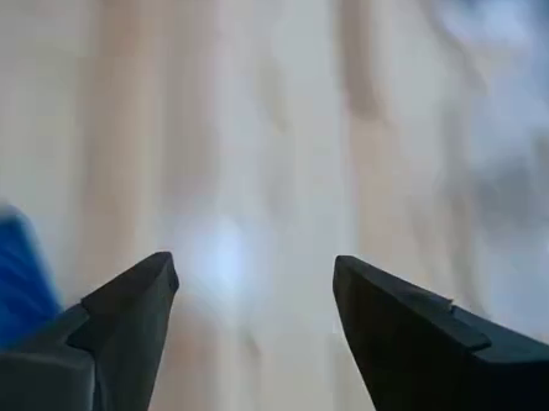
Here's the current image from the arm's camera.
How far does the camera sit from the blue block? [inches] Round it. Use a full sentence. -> Relative to the camera, the blue block sits at a depth of 7 inches.
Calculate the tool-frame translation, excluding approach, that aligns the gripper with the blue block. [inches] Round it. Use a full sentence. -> The sideways and vertical offset from the gripper's axis to the blue block is 4 inches left and 2 inches down.
